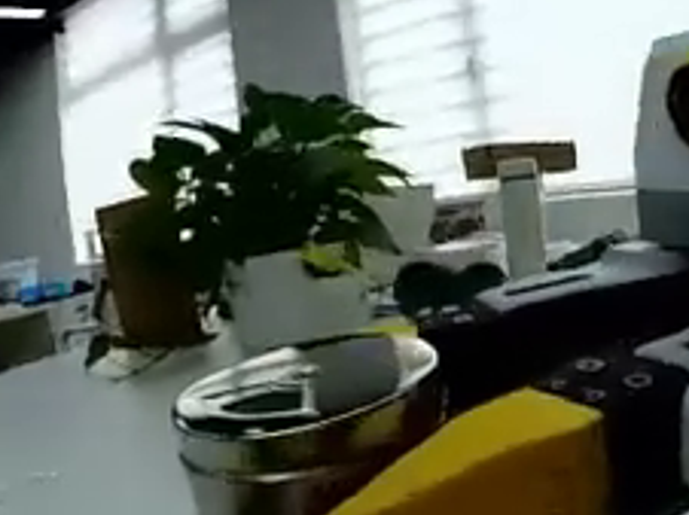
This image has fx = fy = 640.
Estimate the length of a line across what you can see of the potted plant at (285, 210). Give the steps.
Actual span ≈ 39.4 cm
Opposite edges: (147, 243), (402, 184)
Span in pixels = √((402 − 147)² + (243 − 184)²) = 262 px
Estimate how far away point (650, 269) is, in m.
0.17
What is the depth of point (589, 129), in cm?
213.9
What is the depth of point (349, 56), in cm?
252.1
